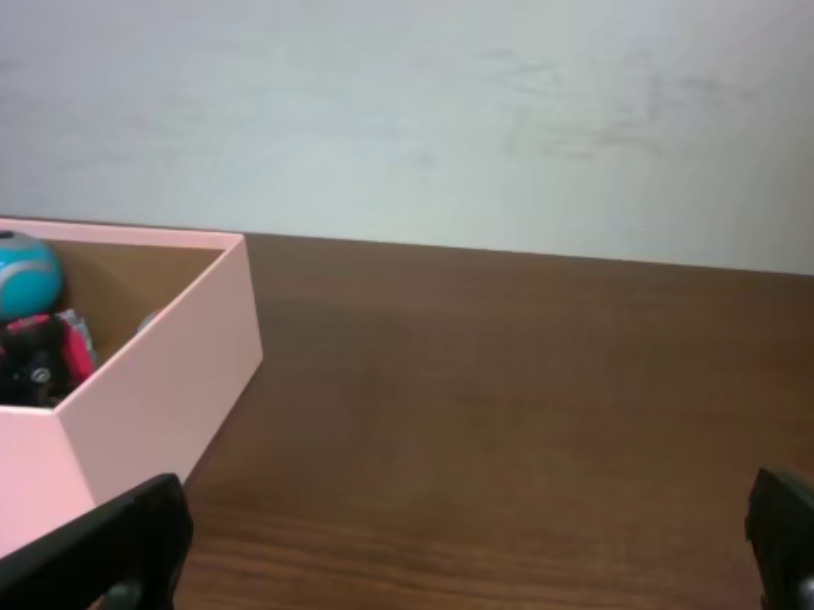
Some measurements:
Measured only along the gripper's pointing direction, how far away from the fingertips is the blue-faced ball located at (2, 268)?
approximately 244 mm

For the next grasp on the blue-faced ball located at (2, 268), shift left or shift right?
left

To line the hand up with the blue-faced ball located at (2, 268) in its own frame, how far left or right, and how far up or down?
left 284 mm, then down 50 mm

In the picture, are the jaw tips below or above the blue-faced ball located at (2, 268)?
below

